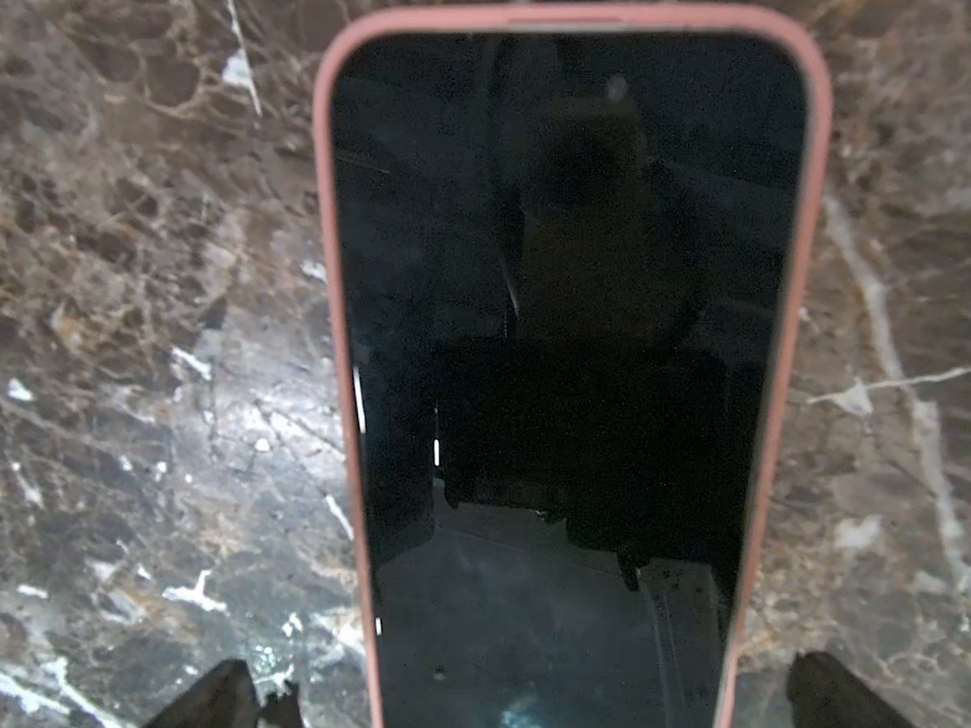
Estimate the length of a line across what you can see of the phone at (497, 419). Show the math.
Physical size ~ 7.5 cm
Endpoints: (342, 418), (779, 421)
Apparent size = sqrt((779 - 342)**2 + (421 - 418)**2) = 437 px
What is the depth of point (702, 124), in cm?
7.8
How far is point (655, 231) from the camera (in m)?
0.083
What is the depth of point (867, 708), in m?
0.077
